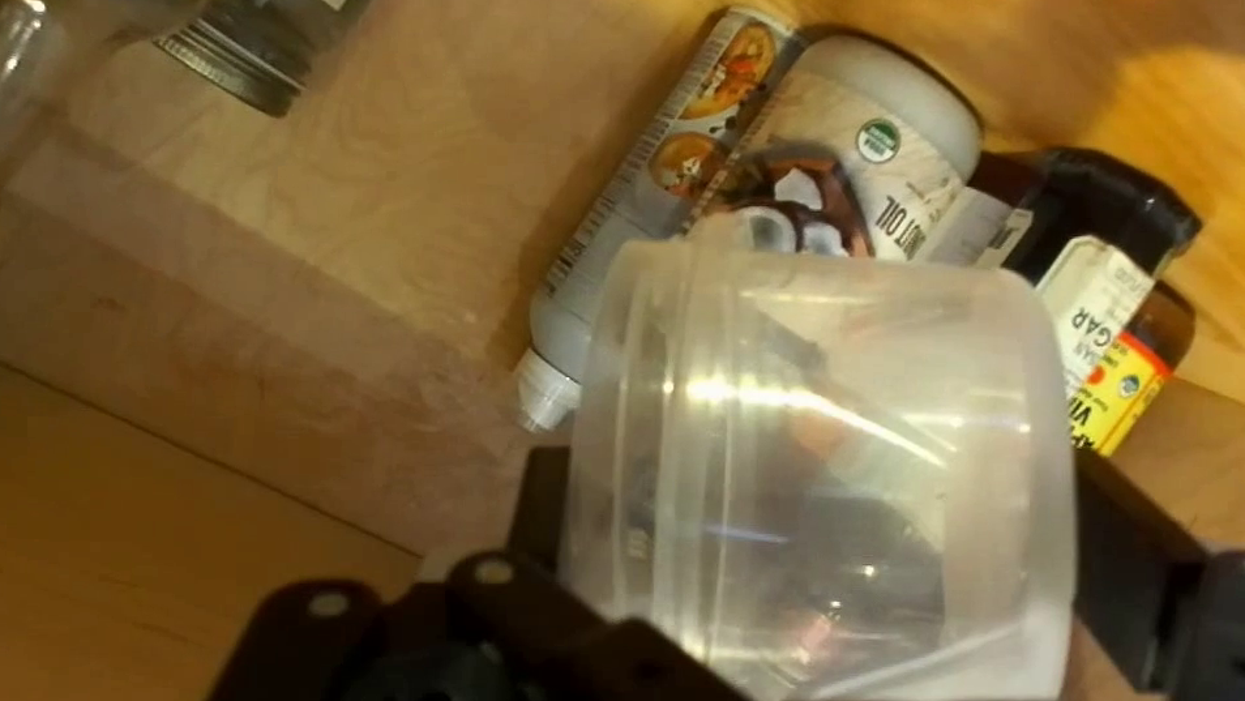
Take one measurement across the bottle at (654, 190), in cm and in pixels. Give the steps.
True size ≈ 18.7 cm
Endpoints: (520, 404), (764, 15)
Apparent size = √((764 - 520)² + (404 - 15)²) = 459 px
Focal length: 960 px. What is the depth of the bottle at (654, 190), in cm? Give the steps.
Distance = focal length · true size / apparent size = 960 · 18.7 / 459 = 39.1 cm
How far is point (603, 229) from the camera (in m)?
0.39
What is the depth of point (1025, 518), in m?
0.14
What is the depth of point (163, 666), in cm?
28.4
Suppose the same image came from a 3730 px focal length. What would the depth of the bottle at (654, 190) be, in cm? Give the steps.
Distance = focal length · true size / apparent size = 3730 · 18.7 / 459 = 152.0 cm
